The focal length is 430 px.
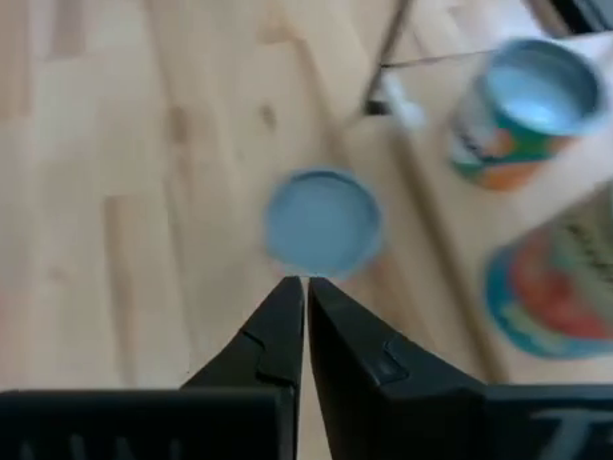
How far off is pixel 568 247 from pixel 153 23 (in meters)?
0.334

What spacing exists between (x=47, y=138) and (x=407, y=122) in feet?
0.814

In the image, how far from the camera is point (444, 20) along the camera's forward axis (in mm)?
383

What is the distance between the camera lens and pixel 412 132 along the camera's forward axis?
27.7 centimetres

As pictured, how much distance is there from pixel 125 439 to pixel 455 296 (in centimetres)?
27.6

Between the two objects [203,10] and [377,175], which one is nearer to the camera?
[377,175]

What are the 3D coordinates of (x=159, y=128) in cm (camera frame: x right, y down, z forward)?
(-10.7, -7.4, 31.0)

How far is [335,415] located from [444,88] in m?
0.262

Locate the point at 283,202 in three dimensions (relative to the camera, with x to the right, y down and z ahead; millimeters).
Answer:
(-13, -15, 242)

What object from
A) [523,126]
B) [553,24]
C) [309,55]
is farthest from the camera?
[553,24]

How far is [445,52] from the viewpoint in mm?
368

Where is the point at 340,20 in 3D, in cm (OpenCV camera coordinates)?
(2.8, -17.6, 37.1)

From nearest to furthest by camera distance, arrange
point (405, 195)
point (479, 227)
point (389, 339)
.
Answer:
point (389, 339) < point (479, 227) < point (405, 195)

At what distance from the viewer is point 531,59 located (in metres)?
0.241

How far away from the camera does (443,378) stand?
63 mm

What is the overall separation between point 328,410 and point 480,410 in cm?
5.4

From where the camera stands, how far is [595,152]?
287 mm

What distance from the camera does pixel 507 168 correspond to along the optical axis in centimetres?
24.7

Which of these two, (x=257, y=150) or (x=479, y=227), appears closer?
(x=479, y=227)

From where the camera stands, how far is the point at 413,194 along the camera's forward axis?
1.025 ft

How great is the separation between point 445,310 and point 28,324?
25.6cm

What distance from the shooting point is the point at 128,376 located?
24.5 cm

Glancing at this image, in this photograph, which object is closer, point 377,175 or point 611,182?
point 611,182
